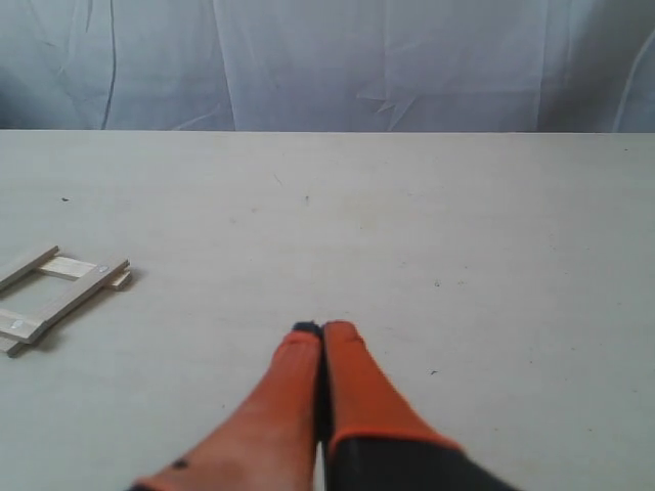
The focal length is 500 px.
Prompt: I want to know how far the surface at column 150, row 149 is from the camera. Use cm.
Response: 66.2 centimeters

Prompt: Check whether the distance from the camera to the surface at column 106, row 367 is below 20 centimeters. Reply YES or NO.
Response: NO

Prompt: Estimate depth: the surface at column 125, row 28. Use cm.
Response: 80.1 centimeters

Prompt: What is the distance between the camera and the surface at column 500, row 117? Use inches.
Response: 30.4 inches

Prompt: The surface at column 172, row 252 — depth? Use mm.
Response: 461 millimeters

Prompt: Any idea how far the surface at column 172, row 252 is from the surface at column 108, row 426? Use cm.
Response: 17.9 centimeters

